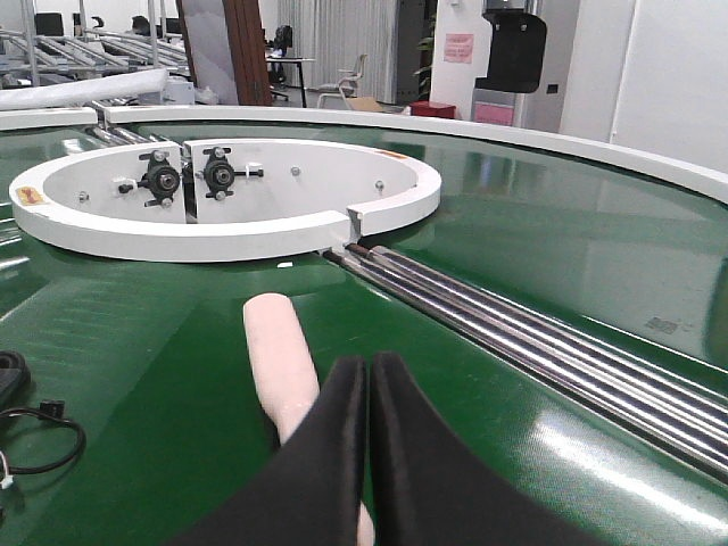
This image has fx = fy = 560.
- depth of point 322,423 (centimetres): 8.8
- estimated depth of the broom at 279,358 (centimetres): 35.6
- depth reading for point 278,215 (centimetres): 117.3
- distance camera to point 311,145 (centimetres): 114.9
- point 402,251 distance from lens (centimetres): 71.4
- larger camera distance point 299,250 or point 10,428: point 299,250
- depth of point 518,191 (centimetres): 101.8
